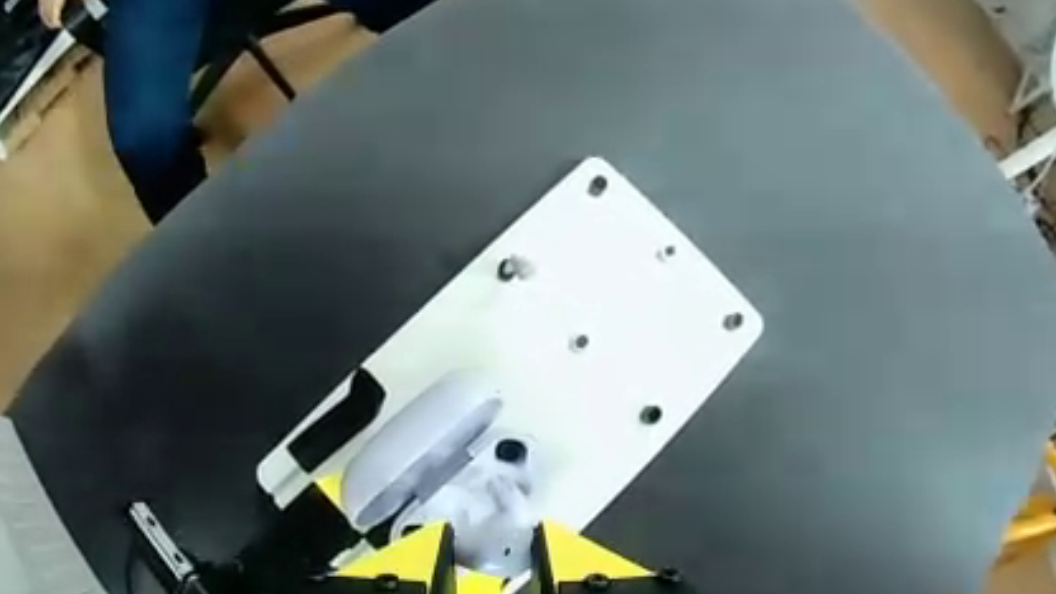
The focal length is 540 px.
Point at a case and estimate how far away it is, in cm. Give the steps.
Pixel: (430, 450)
Opposite edges: (389, 419), (446, 481)
Apparent span = sqrt((446 - 389)**2 + (481 - 419)**2) = 84 px
Real span ~ 2.1 cm
Distance = focal length * real span / apparent span = 540 * 2.1 / 84 = 13.5 cm
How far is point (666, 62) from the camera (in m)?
0.36
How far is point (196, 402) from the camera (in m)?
0.31
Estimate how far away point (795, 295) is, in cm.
33.3
